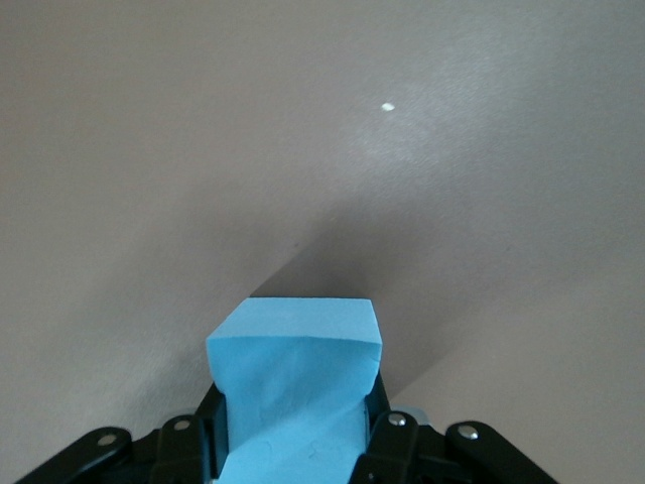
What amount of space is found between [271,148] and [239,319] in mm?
83

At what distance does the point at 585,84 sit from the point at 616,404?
0.152 m

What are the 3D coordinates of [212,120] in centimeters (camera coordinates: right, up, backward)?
(-5.4, 5.9, -18.6)

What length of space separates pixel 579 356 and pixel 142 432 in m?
0.225

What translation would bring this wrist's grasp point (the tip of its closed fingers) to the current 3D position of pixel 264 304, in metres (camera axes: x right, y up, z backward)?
(-0.016, 0.033, -0.010)

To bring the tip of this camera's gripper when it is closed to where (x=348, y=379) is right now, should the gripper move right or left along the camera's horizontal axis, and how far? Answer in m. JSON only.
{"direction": "right", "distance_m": 0.019}

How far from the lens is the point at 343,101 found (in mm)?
181

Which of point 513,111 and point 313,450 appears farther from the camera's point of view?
point 513,111

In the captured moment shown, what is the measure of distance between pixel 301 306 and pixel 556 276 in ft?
0.395

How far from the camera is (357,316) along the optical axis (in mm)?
159

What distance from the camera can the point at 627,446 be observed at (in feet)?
0.618

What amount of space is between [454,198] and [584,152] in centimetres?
6.1

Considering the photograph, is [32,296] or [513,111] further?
[32,296]

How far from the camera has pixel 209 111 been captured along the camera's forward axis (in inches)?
7.31

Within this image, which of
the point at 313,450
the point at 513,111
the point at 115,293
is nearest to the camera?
the point at 313,450

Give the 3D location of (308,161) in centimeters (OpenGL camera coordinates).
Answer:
(-0.8, 3.9, -18.5)

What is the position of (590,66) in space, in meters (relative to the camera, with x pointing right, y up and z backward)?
(0.118, 0.079, -0.172)

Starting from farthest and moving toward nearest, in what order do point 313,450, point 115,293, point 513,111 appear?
1. point 115,293
2. point 513,111
3. point 313,450

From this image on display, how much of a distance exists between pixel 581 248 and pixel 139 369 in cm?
22.6

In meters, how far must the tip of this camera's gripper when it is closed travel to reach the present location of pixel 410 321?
0.062

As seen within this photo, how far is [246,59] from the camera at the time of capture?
18.2cm

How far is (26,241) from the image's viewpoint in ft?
0.652

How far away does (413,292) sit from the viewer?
18.8cm

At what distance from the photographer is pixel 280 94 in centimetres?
18.2

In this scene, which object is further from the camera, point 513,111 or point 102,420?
point 102,420

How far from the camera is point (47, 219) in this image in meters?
0.197

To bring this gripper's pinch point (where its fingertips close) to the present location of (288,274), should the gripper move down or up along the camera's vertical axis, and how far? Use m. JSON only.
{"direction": "up", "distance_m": 0.045}
